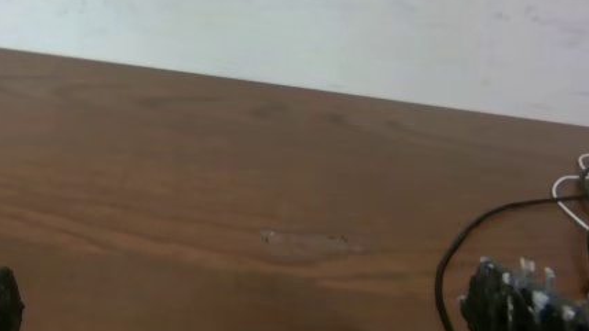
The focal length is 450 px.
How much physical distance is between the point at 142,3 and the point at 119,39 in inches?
2.44

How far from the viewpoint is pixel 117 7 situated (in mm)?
553

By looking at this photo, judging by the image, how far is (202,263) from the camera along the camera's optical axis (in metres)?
0.325

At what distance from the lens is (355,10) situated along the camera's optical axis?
1.862ft

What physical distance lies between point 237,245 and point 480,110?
1.467 ft

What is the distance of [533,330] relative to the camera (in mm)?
81

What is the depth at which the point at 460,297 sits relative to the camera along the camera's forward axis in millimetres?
348

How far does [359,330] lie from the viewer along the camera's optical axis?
0.305 m

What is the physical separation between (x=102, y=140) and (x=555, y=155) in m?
0.521

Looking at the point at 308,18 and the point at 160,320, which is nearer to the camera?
the point at 160,320

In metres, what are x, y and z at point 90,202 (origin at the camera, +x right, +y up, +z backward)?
(-0.170, -0.031, -0.353)

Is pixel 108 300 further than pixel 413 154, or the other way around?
pixel 413 154

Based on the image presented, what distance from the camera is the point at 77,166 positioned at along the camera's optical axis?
388 millimetres

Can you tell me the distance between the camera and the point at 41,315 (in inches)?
10.32

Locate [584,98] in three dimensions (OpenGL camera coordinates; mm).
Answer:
(381, 91, -644)

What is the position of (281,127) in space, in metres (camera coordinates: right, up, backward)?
(-0.017, 0.045, -0.518)

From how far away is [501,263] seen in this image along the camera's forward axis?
0.389 metres

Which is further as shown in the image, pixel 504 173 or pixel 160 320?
pixel 504 173

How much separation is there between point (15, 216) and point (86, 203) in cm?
5.3

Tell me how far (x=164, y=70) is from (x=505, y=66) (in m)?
0.452

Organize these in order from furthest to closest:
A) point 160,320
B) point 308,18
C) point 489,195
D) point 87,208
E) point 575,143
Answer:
point 575,143 → point 308,18 → point 489,195 → point 87,208 → point 160,320

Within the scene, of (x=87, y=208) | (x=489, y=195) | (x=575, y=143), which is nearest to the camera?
(x=87, y=208)

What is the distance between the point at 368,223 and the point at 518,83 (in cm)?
36.2
